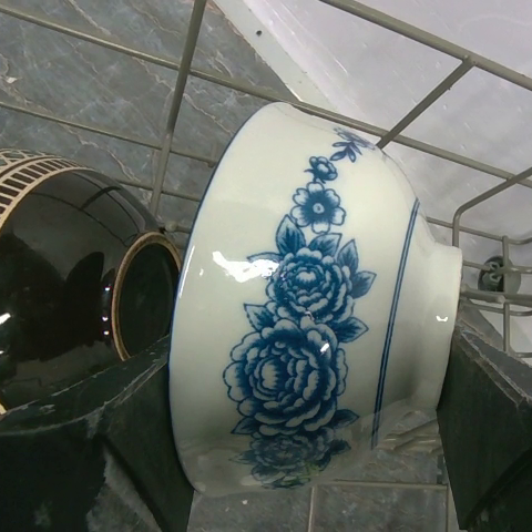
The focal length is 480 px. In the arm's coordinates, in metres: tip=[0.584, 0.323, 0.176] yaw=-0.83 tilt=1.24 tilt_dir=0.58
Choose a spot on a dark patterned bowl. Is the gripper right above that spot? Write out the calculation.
Dark patterned bowl: pixel (20, 263)
Spot straight below the gripper: (321, 321)
Offset right in the image: about -0.087 m
Offset up in the image: about 0.015 m
Image right, in the arm's axes = (cos(yaw), sin(yaw)) = (cos(-0.83), sin(-0.83)) = (0.675, -0.738)
Image up, in the arm's axes = (-sin(yaw), cos(yaw)) = (0.738, 0.675)
Move = offset right * image right + offset up * image up = -0.087 * (0.675, -0.738) + 0.015 * (0.738, 0.675) = (-0.048, 0.074) m
Target = tip + move = (0.584, 0.323) + (-0.048, 0.074) = (0.536, 0.397) m
Length of the move = sqrt((-0.048)^2 + 0.074^2) = 0.088 m
Lined up (within 0.02 m)? 0.088 >= 0.02, so no
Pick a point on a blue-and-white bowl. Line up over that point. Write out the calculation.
Blue-and-white bowl: pixel (317, 296)
Spot straight below the gripper: (321, 321)
Offset right in the image: about -0.022 m
Offset up in the image: about -0.005 m, after correcting for the viewing angle (in raw pixels, the point is above the landing spot)
Image right, in the arm's axes = (cos(yaw), sin(yaw)) = (cos(-0.83), sin(-0.83)) = (0.675, -0.738)
Image up, in the arm's axes = (-sin(yaw), cos(yaw)) = (0.738, 0.675)
Move = offset right * image right + offset up * image up = -0.022 * (0.675, -0.738) + (-0.005) * (0.738, 0.675) = (-0.019, 0.013) m
Target = tip + move = (0.584, 0.323) + (-0.019, 0.013) = (0.565, 0.336) m
Length of the move = sqrt((-0.019)^2 + 0.013^2) = 0.023 m
Lined up to begin with (within 0.02 m)? 0.023 >= 0.02, so no
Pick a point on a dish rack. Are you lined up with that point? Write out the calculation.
Dish rack: pixel (493, 296)
Spot straight below the gripper: (321, 321)
Offset right in the image: about 0.191 m
Offset up in the image: about 0.057 m
Image right, in the arm's axes = (cos(yaw), sin(yaw)) = (cos(-0.83), sin(-0.83)) = (0.675, -0.738)
Image up, in the arm's axes = (-sin(yaw), cos(yaw)) = (0.738, 0.675)
Move = offset right * image right + offset up * image up = 0.191 * (0.675, -0.738) + 0.057 * (0.738, 0.675) = (0.171, -0.102) m
Target = tip + move = (0.584, 0.323) + (0.171, -0.102) = (0.755, 0.221) m
Length of the move = sqrt(0.171^2 + (-0.102)^2) = 0.199 m
Lined up (within 0.02 m)? 0.199 >= 0.02, so no
